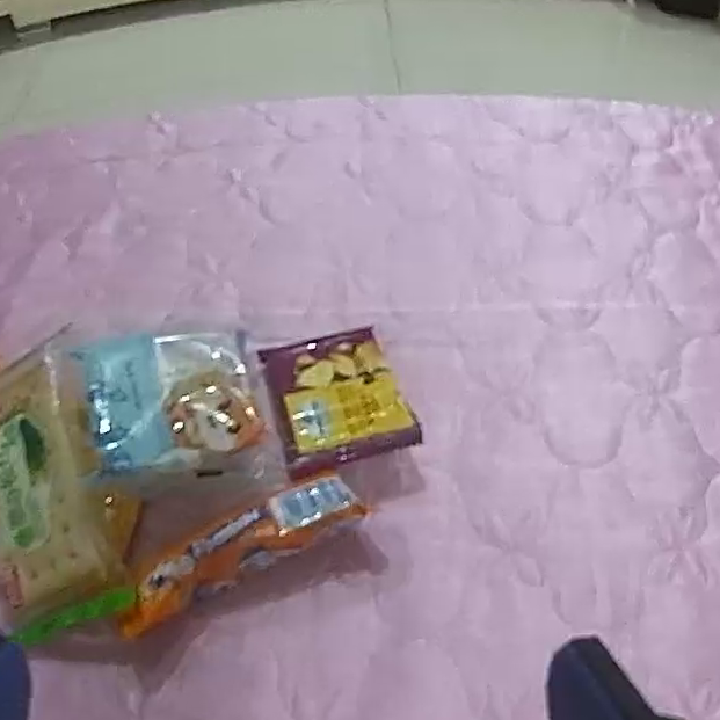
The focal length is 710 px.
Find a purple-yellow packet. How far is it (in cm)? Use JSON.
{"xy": [343, 402], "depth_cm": 28.8}
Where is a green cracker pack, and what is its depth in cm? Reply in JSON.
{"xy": [35, 489], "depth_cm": 28.0}
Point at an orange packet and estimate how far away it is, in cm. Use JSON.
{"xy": [239, 553], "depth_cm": 26.1}
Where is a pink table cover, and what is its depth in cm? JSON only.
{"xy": [689, 472], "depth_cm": 27.1}
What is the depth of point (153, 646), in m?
0.266
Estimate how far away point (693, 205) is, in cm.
34.2
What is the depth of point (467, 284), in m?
0.332
